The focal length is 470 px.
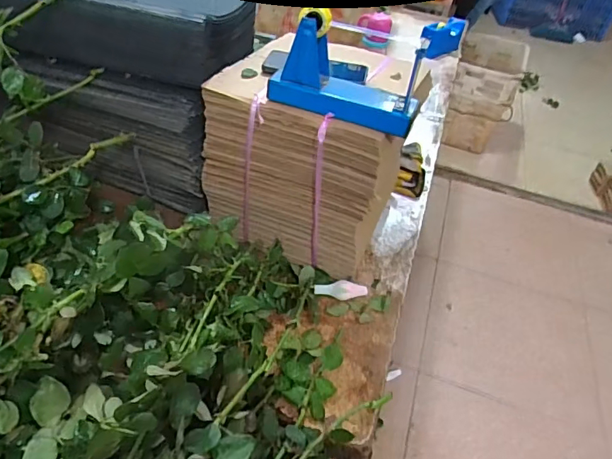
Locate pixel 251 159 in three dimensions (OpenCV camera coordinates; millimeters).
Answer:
(-87, -109, 741)

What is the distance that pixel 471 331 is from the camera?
2032mm

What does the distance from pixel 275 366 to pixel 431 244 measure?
1.842 m

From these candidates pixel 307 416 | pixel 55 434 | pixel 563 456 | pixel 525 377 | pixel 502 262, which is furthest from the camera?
pixel 502 262

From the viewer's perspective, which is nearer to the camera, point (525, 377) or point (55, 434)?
point (55, 434)

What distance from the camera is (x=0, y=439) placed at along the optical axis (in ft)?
1.658

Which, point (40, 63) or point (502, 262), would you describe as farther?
point (502, 262)

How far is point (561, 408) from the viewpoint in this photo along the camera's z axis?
74.65 inches

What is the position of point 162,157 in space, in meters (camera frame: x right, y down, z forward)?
(-0.246, -0.123, 0.796)

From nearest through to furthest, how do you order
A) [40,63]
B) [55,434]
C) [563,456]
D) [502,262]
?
[55,434] < [40,63] < [563,456] < [502,262]

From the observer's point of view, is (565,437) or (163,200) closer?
(163,200)

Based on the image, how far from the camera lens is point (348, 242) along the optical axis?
78.1cm

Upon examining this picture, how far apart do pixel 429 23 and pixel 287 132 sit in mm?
1368

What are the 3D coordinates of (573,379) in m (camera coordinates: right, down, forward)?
(1.062, 0.598, 1.989)

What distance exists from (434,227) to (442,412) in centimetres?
107.5

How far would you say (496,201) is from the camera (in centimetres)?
249.3

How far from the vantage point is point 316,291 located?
2.640ft

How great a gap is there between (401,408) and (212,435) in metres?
1.319

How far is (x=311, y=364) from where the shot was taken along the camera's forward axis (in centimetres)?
69.5

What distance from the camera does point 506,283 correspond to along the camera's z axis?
7.620 ft

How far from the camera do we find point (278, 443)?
1.919 ft

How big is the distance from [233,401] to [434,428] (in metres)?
1.297

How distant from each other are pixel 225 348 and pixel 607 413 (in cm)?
196.5
